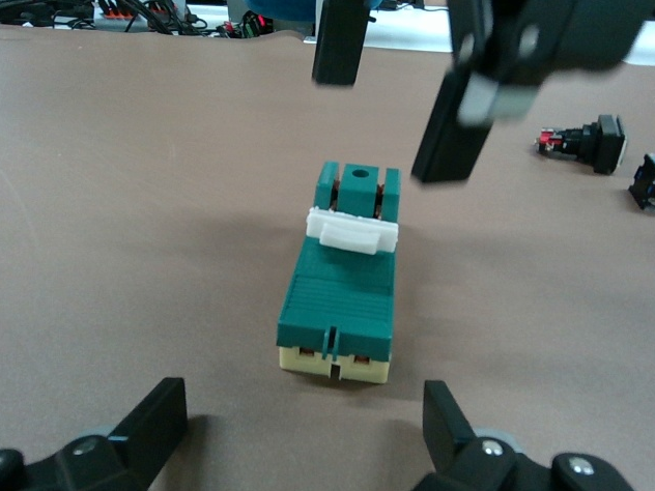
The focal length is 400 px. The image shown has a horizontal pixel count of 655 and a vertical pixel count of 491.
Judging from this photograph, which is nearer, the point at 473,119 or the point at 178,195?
the point at 473,119

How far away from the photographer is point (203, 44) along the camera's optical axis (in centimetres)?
65.5

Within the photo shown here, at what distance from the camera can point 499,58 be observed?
121mm

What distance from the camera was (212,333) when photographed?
0.180m

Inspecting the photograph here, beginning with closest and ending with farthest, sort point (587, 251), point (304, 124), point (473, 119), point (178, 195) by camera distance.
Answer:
point (473, 119) → point (587, 251) → point (178, 195) → point (304, 124)

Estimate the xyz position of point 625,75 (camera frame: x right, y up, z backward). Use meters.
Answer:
(0.447, 0.256, -0.598)

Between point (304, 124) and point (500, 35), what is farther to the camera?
point (304, 124)

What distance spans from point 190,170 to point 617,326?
28.6 centimetres

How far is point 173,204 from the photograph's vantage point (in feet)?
0.867

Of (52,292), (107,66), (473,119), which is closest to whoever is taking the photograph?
(473,119)

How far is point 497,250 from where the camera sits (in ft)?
0.779

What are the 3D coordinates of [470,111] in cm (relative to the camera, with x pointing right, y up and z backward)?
(4.9, 4.6, -13.8)

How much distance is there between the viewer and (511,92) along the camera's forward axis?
4.89 inches

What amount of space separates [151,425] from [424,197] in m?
0.222

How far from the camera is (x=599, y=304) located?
0.204 m

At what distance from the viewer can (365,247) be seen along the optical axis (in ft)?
0.506

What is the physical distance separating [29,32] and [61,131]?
47.6 centimetres

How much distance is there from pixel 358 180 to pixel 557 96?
43.1cm

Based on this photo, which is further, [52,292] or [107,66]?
[107,66]

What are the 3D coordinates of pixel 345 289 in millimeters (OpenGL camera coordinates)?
(7, -18, -162)

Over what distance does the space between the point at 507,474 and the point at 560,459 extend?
0.016 meters

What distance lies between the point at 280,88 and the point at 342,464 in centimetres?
43.3

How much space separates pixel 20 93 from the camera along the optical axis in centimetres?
42.6
